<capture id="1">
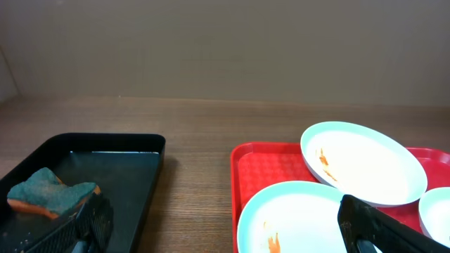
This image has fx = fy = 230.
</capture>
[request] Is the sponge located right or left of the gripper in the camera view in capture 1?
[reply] Left.
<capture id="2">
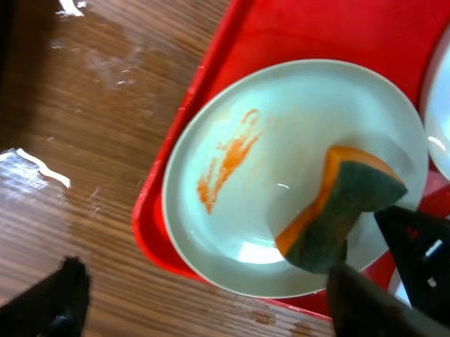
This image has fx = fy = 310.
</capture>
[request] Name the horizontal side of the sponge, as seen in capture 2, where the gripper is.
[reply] Left.
